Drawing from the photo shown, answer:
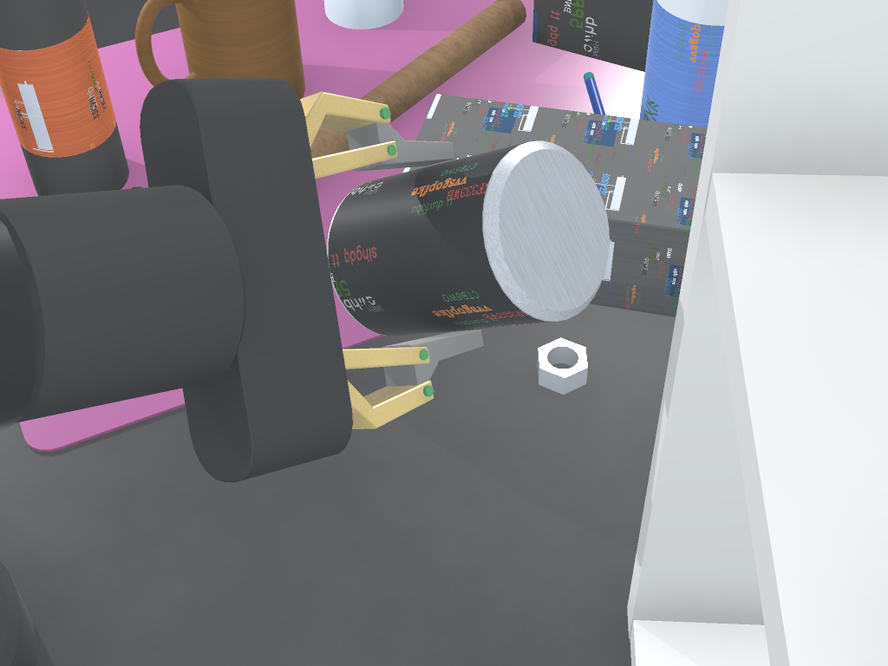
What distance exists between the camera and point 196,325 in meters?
0.40

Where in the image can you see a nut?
(562, 355)

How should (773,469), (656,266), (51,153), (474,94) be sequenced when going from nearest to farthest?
(773,469) < (656,266) < (51,153) < (474,94)

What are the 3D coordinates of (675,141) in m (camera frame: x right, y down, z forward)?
(0.133, -0.109, 0.688)

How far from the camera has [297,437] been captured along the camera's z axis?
17.24 inches

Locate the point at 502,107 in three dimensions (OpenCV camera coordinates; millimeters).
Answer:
(35, -134, 714)

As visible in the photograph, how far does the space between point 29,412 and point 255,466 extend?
85mm

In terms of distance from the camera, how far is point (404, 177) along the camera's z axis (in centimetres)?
52.5

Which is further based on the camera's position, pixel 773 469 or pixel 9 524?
pixel 9 524

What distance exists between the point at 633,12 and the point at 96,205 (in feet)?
1.73

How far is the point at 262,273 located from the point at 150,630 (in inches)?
8.23

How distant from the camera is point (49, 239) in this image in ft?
1.21

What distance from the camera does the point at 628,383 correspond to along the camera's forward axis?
0.65 metres

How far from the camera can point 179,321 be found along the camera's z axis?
0.39 meters

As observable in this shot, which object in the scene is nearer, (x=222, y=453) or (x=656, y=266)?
(x=222, y=453)

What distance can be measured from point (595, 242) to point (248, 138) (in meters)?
0.15

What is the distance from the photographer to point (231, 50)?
776 millimetres

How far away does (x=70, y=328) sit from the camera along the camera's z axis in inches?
14.44
